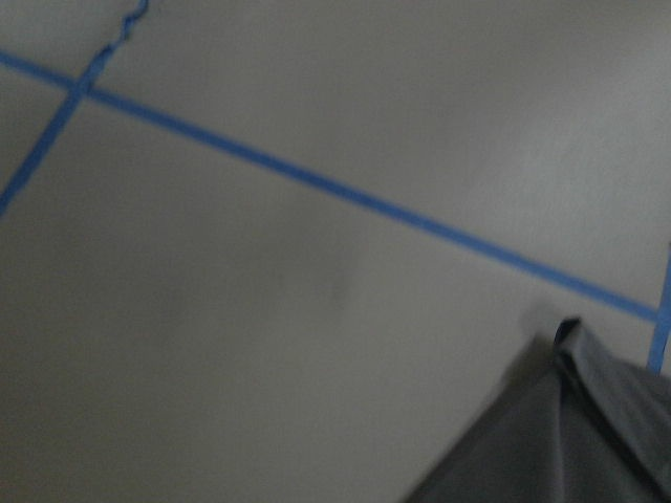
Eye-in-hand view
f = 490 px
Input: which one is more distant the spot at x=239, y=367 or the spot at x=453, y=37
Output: the spot at x=453, y=37
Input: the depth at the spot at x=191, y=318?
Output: 282 mm
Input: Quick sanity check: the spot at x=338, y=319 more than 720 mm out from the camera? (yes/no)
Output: no
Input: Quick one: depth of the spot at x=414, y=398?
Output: 283 mm
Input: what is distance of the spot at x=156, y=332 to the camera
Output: 278 mm
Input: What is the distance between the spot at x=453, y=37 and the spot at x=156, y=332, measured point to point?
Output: 282 mm
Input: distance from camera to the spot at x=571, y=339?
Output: 296 mm
